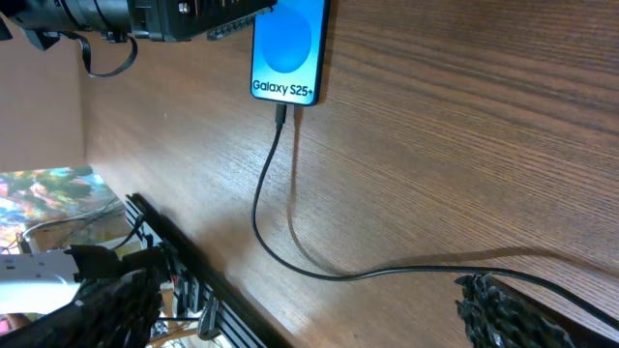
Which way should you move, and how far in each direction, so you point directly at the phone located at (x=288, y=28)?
0.019 meters left and 0.073 meters up should do it.
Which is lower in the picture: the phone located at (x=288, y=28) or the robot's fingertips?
In the picture, the robot's fingertips appear lower than the phone located at (x=288, y=28).
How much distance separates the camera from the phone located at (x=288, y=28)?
Roughly 0.293 meters.
